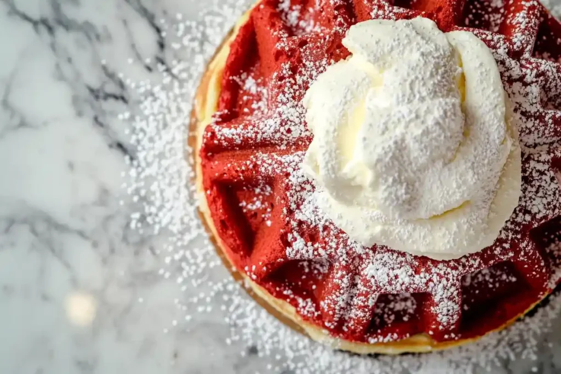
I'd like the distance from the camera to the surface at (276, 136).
14.5 inches
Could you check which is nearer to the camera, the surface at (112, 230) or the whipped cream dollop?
The whipped cream dollop
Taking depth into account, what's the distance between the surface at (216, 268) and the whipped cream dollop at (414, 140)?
6.4 inches
